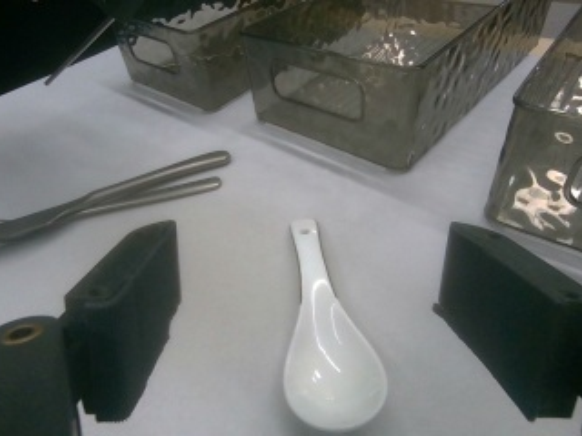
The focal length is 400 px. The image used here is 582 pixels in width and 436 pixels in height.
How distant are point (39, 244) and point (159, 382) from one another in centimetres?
15.1

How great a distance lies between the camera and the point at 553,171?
197 millimetres

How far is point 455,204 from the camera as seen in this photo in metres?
0.26

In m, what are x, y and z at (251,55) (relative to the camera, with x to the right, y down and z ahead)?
(-0.031, -0.127, 0.307)

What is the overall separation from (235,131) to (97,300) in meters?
0.29

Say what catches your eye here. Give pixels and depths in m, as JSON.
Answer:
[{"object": "white spoon", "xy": [326, 346], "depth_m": 0.191}]

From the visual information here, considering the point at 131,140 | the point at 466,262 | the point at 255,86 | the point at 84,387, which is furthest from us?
the point at 131,140

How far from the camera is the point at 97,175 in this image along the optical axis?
0.32 meters

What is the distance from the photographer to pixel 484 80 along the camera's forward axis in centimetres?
32.1

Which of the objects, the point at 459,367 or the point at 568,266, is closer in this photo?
the point at 459,367

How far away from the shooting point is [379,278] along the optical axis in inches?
8.66

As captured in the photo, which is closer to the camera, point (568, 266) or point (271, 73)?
point (568, 266)

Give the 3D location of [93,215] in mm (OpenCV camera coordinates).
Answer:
(-145, -2, 283)

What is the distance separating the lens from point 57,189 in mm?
311

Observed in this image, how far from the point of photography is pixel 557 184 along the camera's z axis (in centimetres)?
20.0

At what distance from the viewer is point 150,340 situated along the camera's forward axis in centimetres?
7.9

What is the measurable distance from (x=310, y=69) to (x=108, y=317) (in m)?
0.25

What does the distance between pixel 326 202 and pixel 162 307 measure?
0.630 feet
